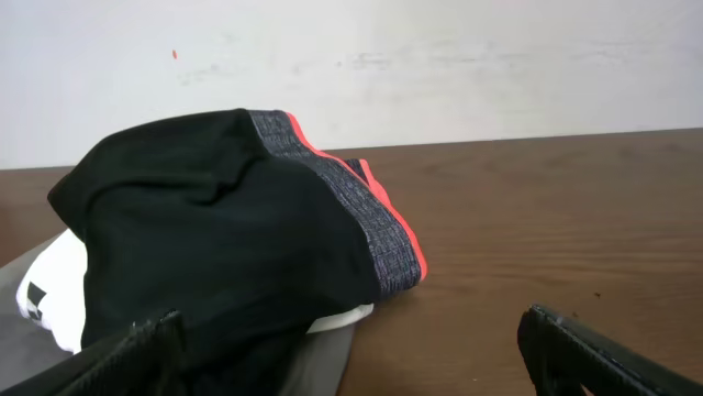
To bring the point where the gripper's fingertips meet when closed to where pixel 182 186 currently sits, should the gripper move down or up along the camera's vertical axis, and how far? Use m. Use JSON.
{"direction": "up", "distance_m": 0.041}

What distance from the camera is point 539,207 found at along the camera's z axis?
446 mm

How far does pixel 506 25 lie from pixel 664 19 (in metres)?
0.26

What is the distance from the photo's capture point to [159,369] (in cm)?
8.4

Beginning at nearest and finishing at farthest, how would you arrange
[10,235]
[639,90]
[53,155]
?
[10,235] < [53,155] < [639,90]

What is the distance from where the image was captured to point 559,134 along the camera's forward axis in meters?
0.64

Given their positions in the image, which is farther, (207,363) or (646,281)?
(646,281)

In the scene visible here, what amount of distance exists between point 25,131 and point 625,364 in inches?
28.48

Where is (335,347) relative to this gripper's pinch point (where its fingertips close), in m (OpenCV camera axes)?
(-0.011, 0.066, 0.144)

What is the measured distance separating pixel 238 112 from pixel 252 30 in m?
0.26

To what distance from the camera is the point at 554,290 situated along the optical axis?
32.5 cm

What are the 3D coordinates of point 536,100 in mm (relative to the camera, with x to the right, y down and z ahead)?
(308, -165, 598)

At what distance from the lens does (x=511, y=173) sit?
0.52 m

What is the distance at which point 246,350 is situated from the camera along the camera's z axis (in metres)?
0.17

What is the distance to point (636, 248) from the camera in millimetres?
373

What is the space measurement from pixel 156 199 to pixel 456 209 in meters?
0.34

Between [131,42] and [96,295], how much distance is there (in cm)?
44.2

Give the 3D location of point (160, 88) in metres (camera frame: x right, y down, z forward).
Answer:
(-0.280, -0.160, 0.515)

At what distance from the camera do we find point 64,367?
62mm

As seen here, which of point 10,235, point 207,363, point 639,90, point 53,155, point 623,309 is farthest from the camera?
point 639,90

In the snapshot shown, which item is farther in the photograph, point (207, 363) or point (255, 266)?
point (255, 266)

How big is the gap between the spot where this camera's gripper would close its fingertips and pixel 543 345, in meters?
0.05

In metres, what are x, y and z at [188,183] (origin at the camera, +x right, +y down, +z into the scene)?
(-0.100, -0.009, 0.216)

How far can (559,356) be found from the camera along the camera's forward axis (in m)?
0.08

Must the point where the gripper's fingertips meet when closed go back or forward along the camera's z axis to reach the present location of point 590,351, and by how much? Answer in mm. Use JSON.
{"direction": "back", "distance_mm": 27}

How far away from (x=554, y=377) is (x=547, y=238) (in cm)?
35.1

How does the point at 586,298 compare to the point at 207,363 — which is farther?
the point at 586,298
